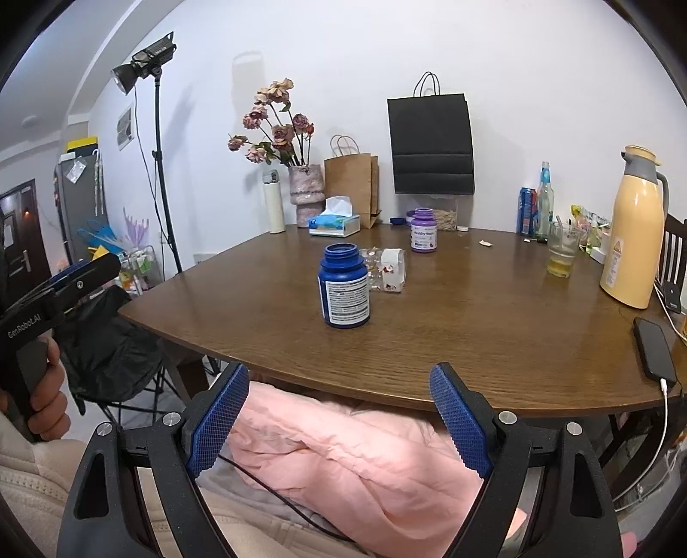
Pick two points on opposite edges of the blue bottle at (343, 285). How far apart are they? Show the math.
Real size ≈ 6.2 cm
Edges: (318, 287), (369, 284)
Apparent size = √((369 - 318)² + (287 - 284)²) = 51 px
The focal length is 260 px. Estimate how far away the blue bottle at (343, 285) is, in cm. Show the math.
Depth = focal length · real size / apparent size = 260 · 6.2 / 51 = 31.6 cm
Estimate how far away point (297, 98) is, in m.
0.854
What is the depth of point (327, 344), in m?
0.310
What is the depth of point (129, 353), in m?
0.883
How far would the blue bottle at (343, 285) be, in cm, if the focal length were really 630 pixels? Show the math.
Depth = focal length · real size / apparent size = 630 · 6.2 / 51 = 76.6 cm
